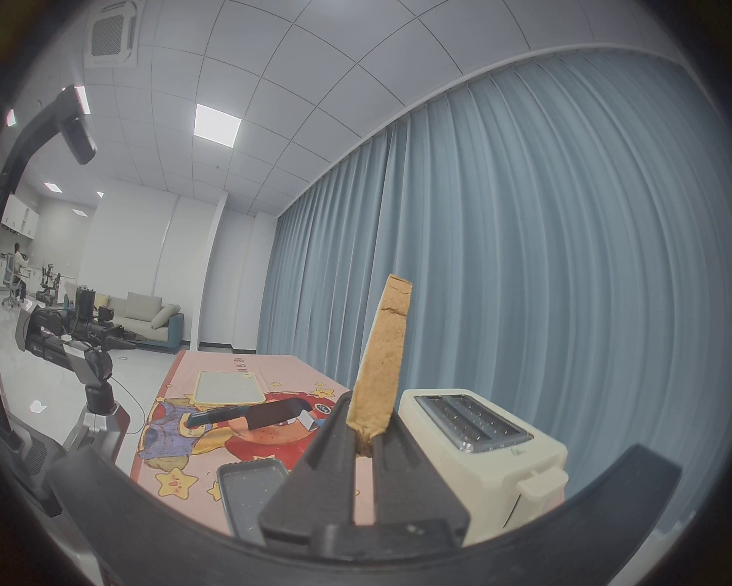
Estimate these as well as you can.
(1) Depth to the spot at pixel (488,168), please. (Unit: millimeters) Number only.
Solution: 821
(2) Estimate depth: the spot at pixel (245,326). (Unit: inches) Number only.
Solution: 132.5
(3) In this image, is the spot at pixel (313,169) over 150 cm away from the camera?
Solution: Yes.
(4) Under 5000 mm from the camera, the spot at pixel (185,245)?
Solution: Yes.
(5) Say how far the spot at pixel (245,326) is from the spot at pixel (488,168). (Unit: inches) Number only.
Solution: 160.5
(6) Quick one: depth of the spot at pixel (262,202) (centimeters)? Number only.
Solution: 325.0
